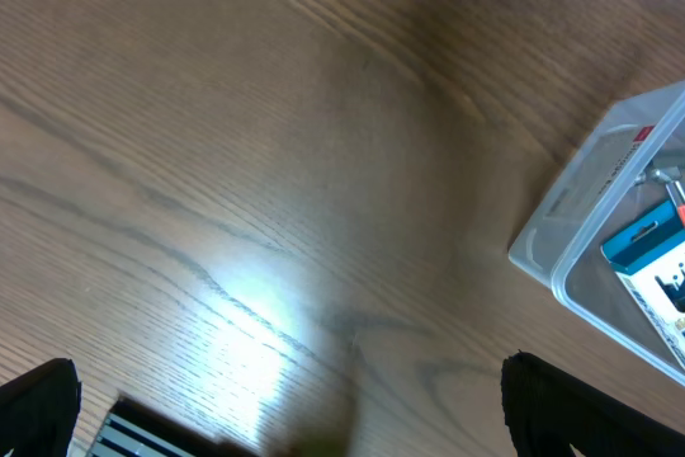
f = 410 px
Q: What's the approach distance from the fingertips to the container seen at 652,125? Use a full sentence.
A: Counting only the direction the gripper points, the container seen at 652,125 is ahead of the jaw tips by 7.9 inches.
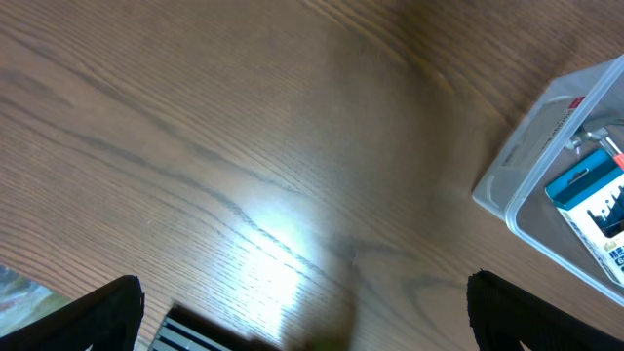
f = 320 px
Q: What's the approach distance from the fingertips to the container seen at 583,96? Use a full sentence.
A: Counting only the direction the gripper points, the container seen at 583,96 is ahead of the jaw tips by 7.8 inches.
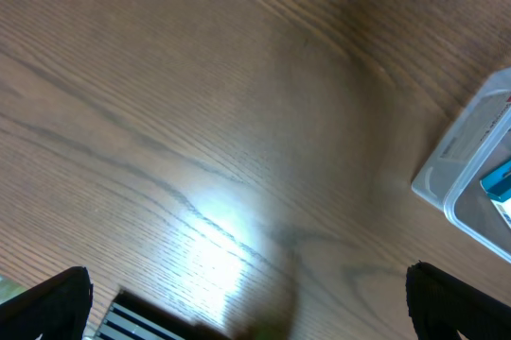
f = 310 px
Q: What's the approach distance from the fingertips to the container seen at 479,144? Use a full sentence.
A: Counting only the direction the gripper points, the container seen at 479,144 is ahead of the jaw tips by 7.2 inches.
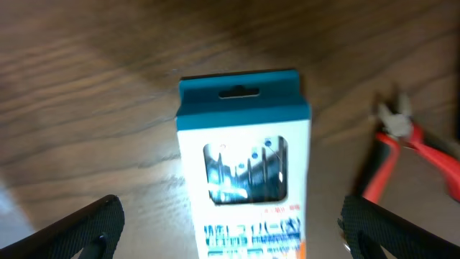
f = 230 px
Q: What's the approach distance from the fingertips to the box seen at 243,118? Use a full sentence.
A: Counting only the direction the gripper points, the box seen at 243,118 is ahead of the jaw tips by 1.9 inches.
